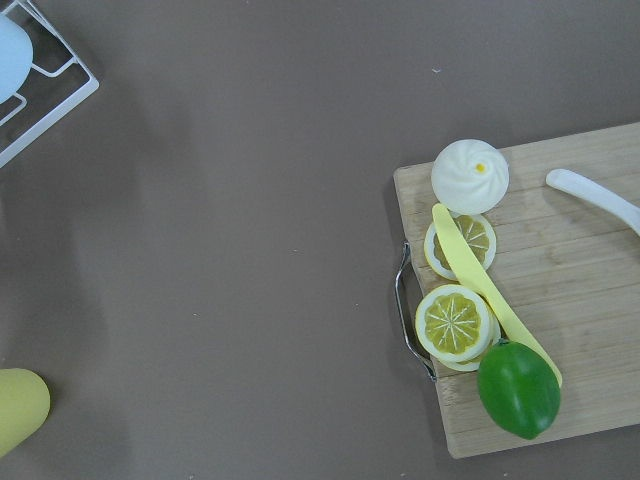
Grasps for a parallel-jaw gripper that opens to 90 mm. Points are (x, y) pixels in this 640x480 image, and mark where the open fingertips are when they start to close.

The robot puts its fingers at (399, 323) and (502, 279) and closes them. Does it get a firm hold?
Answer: Yes

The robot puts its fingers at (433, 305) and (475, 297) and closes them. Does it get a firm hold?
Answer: No

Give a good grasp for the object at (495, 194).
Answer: [[397, 306], [506, 277]]

